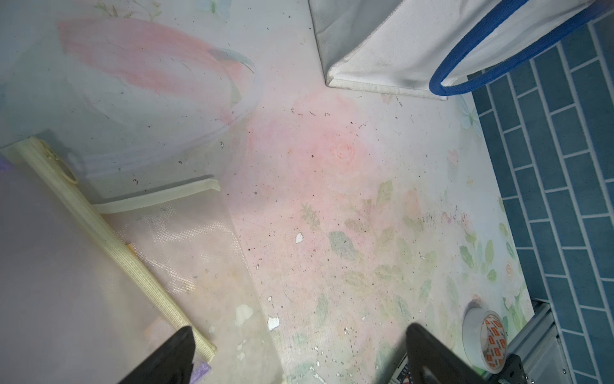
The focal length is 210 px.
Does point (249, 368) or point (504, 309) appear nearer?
point (249, 368)

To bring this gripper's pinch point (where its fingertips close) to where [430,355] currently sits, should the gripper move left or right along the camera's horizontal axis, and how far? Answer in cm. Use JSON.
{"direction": "right", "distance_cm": 4.5}

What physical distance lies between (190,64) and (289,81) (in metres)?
0.121

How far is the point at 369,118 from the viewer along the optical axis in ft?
1.159

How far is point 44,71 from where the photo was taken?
18.7cm

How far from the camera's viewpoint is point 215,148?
23.8 centimetres

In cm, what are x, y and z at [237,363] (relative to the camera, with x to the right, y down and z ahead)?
(-6.4, 14.8, 21.7)

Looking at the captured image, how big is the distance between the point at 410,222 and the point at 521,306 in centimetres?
38.1

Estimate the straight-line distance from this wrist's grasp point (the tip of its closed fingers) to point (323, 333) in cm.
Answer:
19.4

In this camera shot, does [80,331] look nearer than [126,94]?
Yes

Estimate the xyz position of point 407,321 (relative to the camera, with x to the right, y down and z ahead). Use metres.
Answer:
(0.162, 0.163, 0.324)

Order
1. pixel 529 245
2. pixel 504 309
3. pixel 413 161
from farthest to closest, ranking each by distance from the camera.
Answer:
1. pixel 529 245
2. pixel 504 309
3. pixel 413 161

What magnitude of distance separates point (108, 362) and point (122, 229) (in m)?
0.102

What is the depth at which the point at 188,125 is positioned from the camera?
23.0 centimetres

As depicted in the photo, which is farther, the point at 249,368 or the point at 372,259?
the point at 372,259

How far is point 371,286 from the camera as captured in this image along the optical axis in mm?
304

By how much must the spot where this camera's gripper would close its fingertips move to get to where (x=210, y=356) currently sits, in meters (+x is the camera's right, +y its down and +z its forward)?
(-0.086, 0.084, 0.109)

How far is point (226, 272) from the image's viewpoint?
0.225 m

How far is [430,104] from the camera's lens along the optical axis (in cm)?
43.8

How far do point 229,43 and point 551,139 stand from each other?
681mm

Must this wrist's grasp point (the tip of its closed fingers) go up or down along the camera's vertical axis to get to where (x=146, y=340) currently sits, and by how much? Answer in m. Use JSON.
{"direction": "down", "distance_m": 0.061}

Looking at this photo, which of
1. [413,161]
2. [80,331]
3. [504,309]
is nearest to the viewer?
[80,331]

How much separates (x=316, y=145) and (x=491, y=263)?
0.452 m

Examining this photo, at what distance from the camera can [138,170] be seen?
20.5 centimetres

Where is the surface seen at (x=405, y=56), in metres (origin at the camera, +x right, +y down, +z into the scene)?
(0.142, -0.188, 0.288)

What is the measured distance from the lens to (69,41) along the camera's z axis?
0.648ft

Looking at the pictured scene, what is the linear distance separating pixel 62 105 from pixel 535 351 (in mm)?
876
